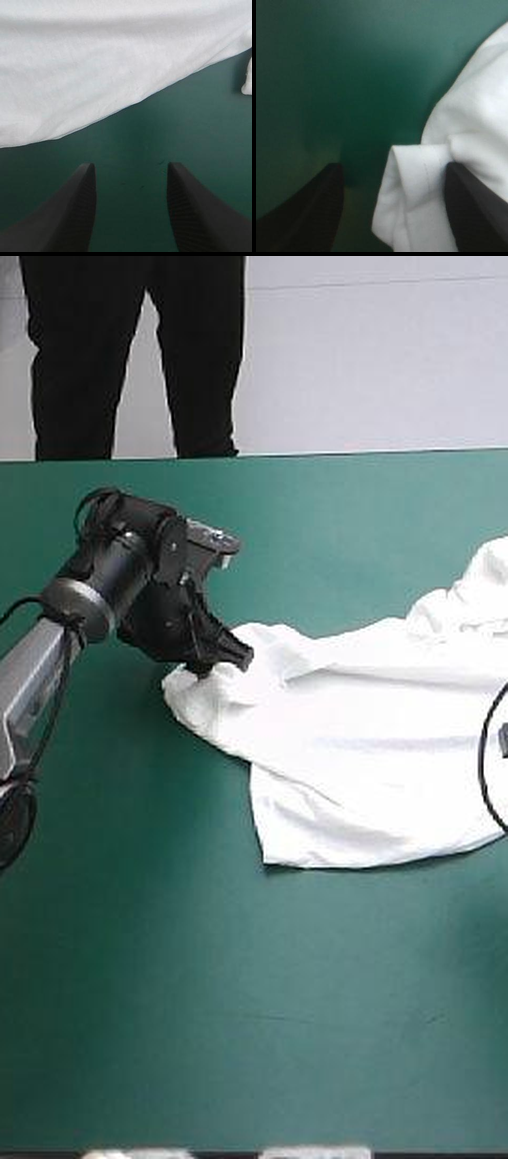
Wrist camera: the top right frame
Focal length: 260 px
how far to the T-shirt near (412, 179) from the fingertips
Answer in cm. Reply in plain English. Measured from the fingertips, the T-shirt near (412, 179) is 0.8 cm away.
